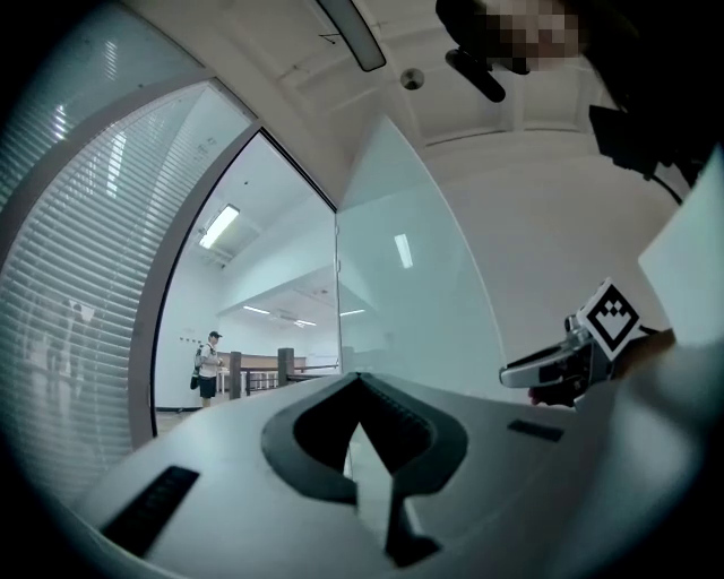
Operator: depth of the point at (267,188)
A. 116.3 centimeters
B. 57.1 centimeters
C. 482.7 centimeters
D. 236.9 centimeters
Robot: D
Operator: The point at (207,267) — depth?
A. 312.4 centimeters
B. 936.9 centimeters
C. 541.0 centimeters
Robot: A
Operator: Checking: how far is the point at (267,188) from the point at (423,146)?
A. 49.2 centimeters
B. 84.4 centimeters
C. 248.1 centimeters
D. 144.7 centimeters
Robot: C
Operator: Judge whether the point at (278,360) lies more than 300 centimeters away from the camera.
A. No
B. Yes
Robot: A
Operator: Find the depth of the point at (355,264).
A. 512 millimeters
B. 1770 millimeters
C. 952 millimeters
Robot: C
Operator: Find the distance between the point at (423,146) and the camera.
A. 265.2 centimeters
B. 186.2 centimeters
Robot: B
